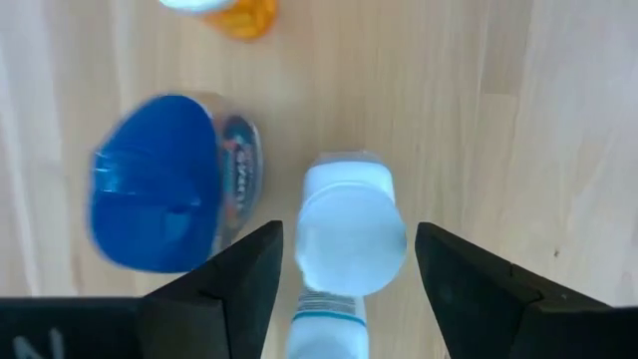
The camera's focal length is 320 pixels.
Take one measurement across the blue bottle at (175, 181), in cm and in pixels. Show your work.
Real size ~ 6.6 cm
Opposite edges: (171, 272), (180, 94)
Size in the image = sqrt((180 - 171)**2 + (272 - 94)**2) = 178 px
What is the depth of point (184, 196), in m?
0.106
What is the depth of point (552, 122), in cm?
22.1
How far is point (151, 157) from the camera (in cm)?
10.2
